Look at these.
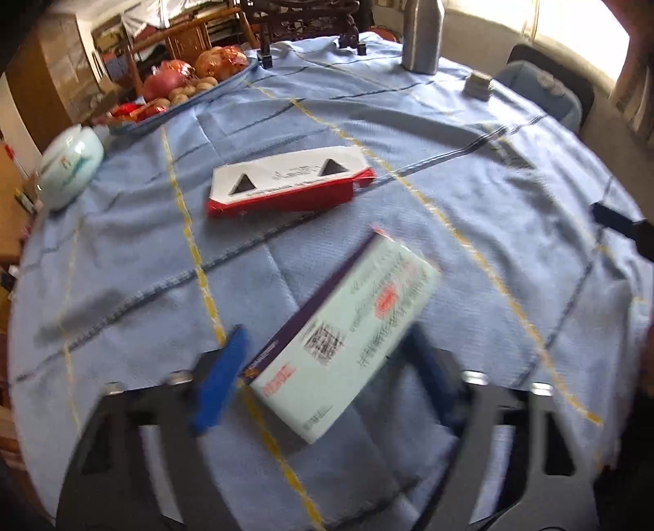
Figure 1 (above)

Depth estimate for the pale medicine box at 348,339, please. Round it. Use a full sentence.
The picture puts the pale medicine box at 348,339 at a depth of 10 centimeters.

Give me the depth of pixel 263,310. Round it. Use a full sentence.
Pixel 263,310 has a depth from the camera of 13 centimeters.

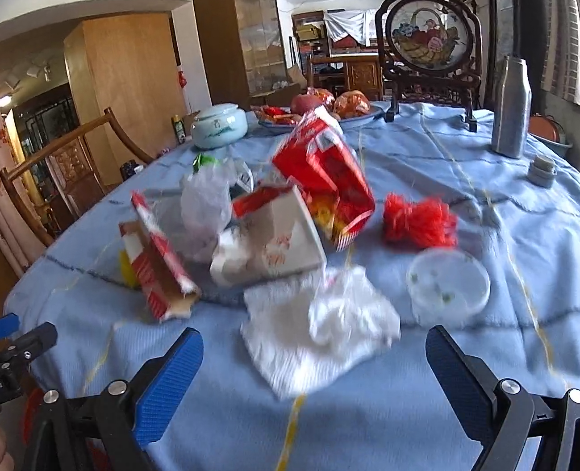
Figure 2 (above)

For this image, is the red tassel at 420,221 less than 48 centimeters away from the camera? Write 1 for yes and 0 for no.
1

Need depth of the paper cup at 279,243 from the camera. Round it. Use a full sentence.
Looking through the camera, the paper cup at 279,243 is about 19 centimeters away.

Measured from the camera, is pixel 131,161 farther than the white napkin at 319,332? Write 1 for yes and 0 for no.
1

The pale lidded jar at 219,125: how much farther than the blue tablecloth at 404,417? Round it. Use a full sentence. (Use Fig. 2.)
The camera's distance to the pale lidded jar at 219,125 is greater than its distance to the blue tablecloth at 404,417 by 47 centimeters.

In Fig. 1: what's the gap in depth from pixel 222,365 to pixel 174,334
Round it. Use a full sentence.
The front-to-back separation from pixel 222,365 back to pixel 174,334 is 4 centimeters.

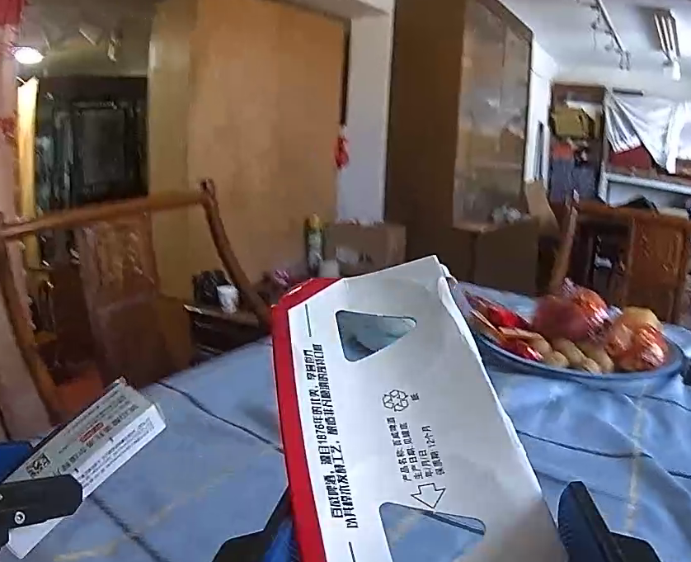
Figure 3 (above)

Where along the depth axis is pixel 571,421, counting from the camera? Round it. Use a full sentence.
The depth of pixel 571,421 is 48 centimeters.

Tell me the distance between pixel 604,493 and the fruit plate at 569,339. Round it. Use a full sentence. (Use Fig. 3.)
The Euclidean distance from pixel 604,493 to the fruit plate at 569,339 measures 32 centimeters.

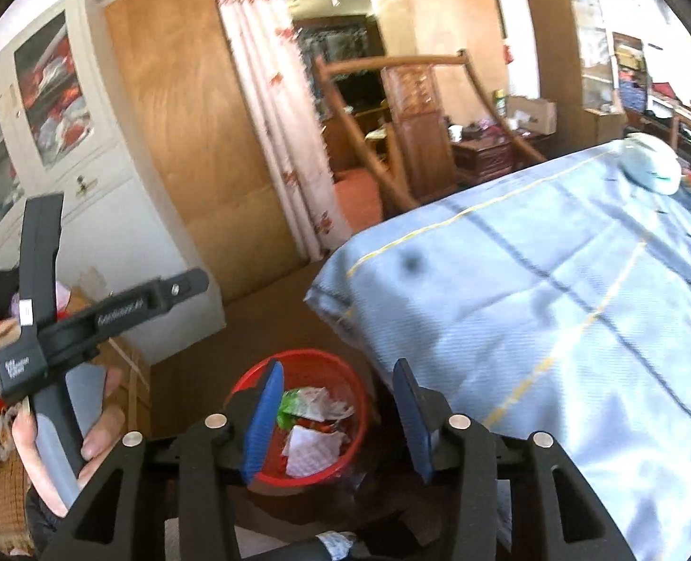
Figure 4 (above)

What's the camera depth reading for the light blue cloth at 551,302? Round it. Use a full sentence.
From the lens, the light blue cloth at 551,302 is about 18 centimeters away.

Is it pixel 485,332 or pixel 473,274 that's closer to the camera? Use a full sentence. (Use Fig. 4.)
Between pixel 473,274 and pixel 485,332, the nearer to the camera turns out to be pixel 485,332.

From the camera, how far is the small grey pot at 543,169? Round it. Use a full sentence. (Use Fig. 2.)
The depth of the small grey pot at 543,169 is 27 centimeters.

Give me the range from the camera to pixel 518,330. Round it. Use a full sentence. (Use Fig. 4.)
Pixel 518,330 sits 16 centimeters from the camera.

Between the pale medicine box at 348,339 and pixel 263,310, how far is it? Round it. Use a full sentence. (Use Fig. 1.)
The distance of pixel 263,310 from the pale medicine box at 348,339 is about 5 centimeters.

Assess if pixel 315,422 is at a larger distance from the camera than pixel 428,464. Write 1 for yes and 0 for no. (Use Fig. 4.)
1

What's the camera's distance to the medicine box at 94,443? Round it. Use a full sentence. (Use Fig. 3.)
The depth of the medicine box at 94,443 is 24 centimeters.

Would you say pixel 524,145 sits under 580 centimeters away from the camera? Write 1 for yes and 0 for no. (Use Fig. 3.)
1

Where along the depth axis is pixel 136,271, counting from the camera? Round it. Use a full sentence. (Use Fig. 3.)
The distance between the lens and pixel 136,271 is 102 centimeters.

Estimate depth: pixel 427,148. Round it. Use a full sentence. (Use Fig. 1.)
Pixel 427,148 is at a depth of 20 centimeters.

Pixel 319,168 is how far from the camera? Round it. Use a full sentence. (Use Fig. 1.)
The depth of pixel 319,168 is 17 centimeters.

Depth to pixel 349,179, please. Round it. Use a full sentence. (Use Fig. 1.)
Pixel 349,179 sits 15 centimeters from the camera.

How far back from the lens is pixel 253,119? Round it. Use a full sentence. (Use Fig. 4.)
Along the camera's viewing axis, pixel 253,119 is 125 centimeters out.

